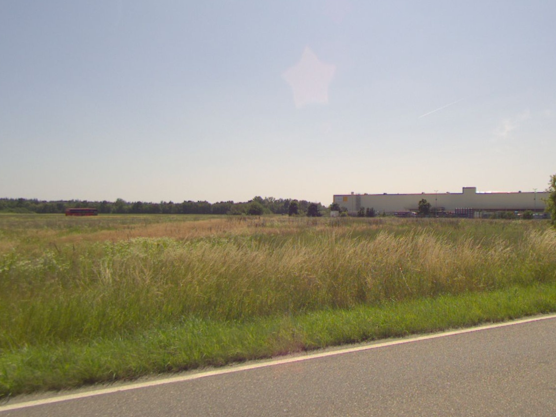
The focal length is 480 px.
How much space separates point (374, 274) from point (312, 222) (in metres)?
35.4

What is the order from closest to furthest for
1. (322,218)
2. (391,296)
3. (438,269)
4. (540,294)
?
(540,294) → (391,296) → (438,269) → (322,218)

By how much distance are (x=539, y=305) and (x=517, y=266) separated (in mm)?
3276

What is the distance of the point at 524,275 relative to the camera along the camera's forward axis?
10.2 metres

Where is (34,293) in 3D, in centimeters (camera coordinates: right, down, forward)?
(-460, 155, 962)

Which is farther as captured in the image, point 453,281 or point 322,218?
point 322,218

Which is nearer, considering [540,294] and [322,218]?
[540,294]

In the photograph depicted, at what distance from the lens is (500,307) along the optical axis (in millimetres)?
7047

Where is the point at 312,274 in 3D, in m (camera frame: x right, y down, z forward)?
(0.61, 1.10, 8.38)

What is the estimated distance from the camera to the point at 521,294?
8.00 metres

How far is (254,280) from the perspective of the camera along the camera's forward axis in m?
7.87

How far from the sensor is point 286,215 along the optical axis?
5112cm

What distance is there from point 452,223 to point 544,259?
37.1m

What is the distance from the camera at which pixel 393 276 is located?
8835 millimetres

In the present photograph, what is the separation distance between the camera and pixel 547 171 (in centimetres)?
2364

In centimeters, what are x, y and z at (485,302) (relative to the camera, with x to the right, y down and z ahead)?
(321, 140, 721)

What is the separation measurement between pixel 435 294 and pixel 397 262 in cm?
102

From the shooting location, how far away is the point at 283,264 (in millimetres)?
8055

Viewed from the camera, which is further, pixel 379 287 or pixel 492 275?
pixel 492 275

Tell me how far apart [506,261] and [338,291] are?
5.16 m

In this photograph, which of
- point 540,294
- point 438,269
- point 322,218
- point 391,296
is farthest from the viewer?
point 322,218

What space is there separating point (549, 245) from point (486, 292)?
3.66 meters

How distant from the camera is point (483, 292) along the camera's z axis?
8.35 meters
